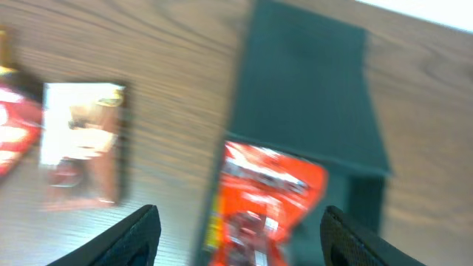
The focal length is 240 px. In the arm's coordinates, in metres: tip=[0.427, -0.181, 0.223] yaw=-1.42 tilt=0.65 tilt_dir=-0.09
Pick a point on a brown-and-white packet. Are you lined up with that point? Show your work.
Brown-and-white packet: at (82, 144)
Going straight down, the gripper lands at: (206, 188)
Gap right in the picture ≈ -0.146 m
Gap up in the picture ≈ 0.051 m
Picture right, in the arm's axes = (cos(yaw), sin(yaw)) = (cos(-1.42), sin(-1.42)) = (0.150, -0.989)
Picture up, in the arm's axes = (-sin(yaw), cos(yaw)) = (0.989, 0.150)
Move = gap right × picture right + gap up × picture up = -0.146 × (0.150, -0.989) + 0.051 × (0.989, 0.150) = (0.029, 0.152) m
New position = tip + move = (0.427, -0.181) + (0.029, 0.152) = (0.456, -0.029) m
Distance to move = √(0.029² + 0.152²) = 0.155 m
Lined up (within 0.02 m)? 0.155 ≥ 0.02, so no
